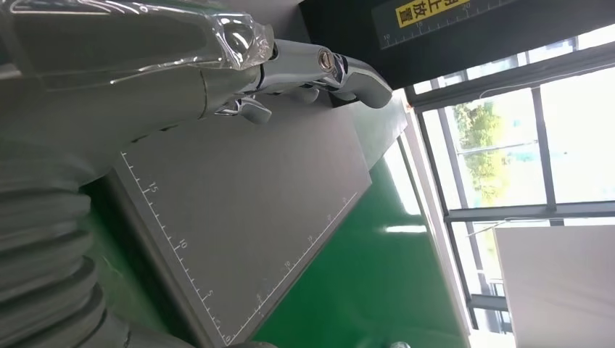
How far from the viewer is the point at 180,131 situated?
0.802 feet

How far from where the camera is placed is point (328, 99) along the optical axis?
0.431 metres
